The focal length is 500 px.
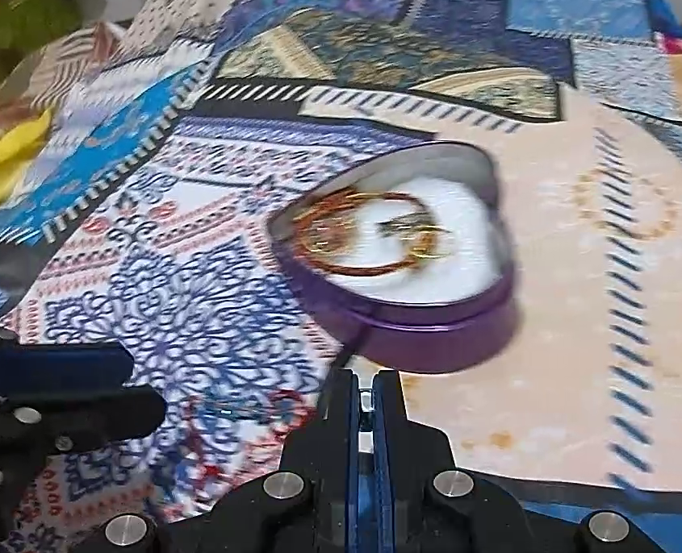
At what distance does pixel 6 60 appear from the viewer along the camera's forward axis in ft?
3.819

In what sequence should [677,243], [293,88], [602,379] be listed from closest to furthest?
[602,379] → [677,243] → [293,88]

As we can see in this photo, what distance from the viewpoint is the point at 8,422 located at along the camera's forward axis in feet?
0.354

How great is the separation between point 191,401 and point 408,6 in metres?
0.581

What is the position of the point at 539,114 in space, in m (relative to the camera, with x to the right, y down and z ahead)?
(0.123, -0.100, 0.281)

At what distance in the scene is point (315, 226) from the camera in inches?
8.03

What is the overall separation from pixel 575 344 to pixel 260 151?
0.675ft

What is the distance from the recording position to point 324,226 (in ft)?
0.671

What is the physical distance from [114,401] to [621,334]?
0.174m

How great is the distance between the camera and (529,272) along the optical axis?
7.63 inches

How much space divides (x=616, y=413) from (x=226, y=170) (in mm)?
237

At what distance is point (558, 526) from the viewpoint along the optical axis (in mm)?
69

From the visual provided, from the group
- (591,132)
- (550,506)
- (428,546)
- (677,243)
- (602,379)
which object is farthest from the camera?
(591,132)

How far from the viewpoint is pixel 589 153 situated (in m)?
0.240

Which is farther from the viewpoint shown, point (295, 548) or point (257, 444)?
point (257, 444)

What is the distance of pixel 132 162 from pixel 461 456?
260mm

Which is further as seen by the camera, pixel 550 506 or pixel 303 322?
pixel 303 322

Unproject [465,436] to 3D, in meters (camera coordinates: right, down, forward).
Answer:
(0.039, 0.051, 0.148)

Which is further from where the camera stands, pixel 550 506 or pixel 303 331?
pixel 303 331

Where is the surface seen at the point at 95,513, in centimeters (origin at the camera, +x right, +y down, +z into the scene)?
(-8.9, 8.6, 15.1)

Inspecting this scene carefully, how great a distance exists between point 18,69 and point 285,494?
1.352 m

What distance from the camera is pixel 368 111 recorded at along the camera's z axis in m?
0.288

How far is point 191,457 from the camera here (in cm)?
16.5
